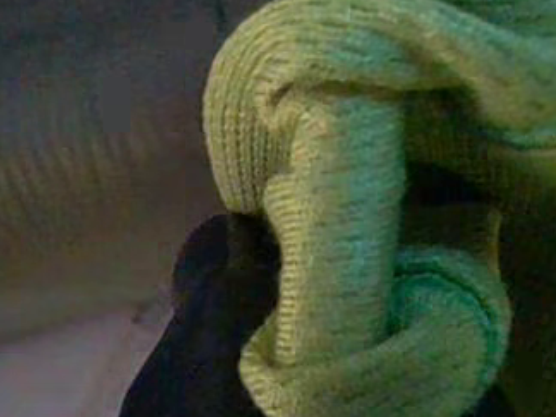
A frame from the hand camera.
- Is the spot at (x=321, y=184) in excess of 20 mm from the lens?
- Yes
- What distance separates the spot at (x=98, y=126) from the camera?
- 68.6 cm from the camera.
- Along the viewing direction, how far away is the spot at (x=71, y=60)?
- Around 70.9 cm.
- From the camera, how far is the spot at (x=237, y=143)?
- 7.2 cm, roughly.
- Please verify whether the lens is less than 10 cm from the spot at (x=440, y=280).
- Yes
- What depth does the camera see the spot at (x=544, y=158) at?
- I'd estimate 6.3 cm.
